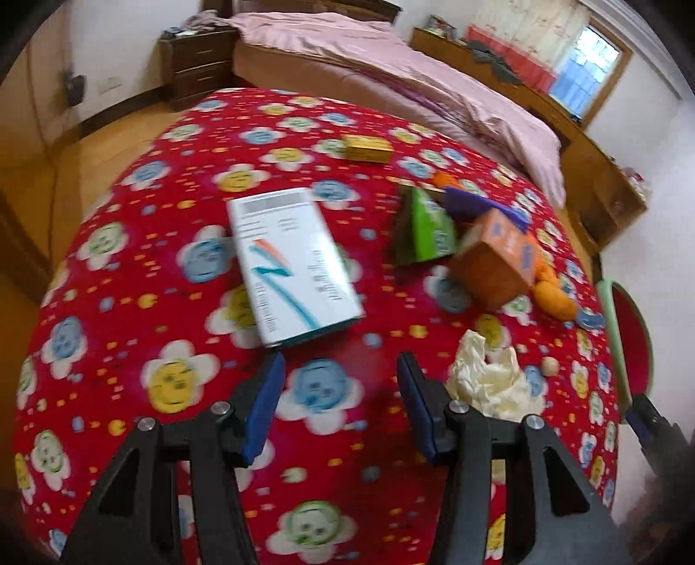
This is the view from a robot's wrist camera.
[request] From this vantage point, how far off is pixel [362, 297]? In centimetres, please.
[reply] 15.7 centimetres
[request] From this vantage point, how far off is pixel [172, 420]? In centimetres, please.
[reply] 9.6 centimetres
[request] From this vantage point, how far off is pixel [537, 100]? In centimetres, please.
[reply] 175.2 centimetres
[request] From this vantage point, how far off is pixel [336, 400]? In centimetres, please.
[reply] 12.3 centimetres
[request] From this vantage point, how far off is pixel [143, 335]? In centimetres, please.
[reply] 11.2 centimetres
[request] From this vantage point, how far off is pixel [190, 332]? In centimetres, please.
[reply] 12.1 centimetres
